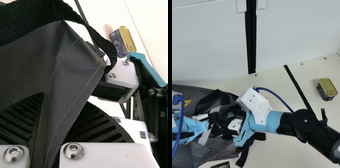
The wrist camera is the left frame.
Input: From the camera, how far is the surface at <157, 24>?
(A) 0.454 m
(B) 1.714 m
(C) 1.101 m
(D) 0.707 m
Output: (D)
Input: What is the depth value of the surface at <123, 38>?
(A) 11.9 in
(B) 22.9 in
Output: (B)
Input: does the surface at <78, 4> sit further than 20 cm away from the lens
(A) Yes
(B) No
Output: (A)
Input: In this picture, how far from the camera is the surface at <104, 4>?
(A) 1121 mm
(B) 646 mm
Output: (B)
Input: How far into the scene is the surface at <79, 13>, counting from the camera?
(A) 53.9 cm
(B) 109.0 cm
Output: (A)
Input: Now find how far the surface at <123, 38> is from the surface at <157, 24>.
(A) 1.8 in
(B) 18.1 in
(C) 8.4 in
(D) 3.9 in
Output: (C)
